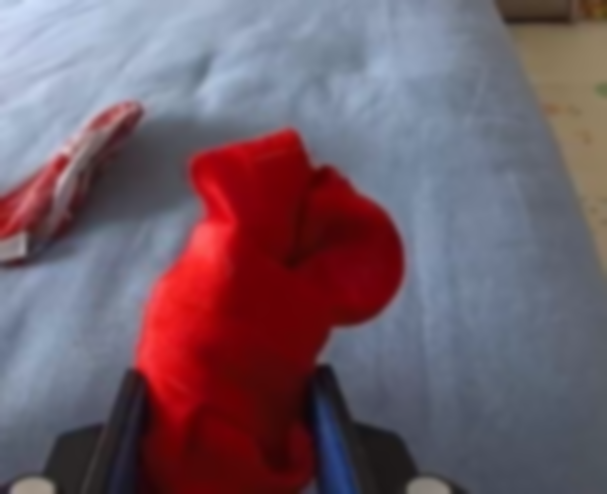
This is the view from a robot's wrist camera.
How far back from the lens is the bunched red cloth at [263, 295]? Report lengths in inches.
4.4 inches
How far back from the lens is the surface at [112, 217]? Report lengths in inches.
10.0 inches
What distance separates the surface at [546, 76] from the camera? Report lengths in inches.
50.8 inches
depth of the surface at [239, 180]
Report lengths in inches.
4.7 inches
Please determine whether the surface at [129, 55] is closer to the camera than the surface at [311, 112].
nope
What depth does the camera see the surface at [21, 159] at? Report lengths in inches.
12.7 inches
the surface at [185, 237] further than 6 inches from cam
yep
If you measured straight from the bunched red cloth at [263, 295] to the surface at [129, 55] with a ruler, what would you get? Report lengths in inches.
14.4 inches
